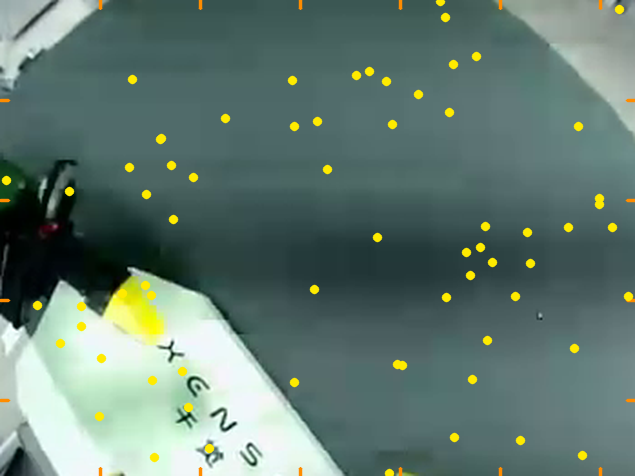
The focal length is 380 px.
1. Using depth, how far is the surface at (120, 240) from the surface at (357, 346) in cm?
roughly 24.6 centimeters
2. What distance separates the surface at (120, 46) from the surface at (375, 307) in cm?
roughly 46.5 centimeters
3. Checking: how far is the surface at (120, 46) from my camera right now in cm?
roughly 42.9 centimeters
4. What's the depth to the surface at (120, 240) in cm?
roughly 34.2 centimeters
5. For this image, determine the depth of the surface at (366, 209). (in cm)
roughly 32.8 centimeters
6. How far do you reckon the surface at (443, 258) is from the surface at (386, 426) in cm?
roughly 14.5 centimeters
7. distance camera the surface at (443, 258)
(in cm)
roughly 31.1 centimeters
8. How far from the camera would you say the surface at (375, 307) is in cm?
roughly 30.4 centimeters
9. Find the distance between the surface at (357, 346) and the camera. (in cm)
roughly 29.7 centimeters
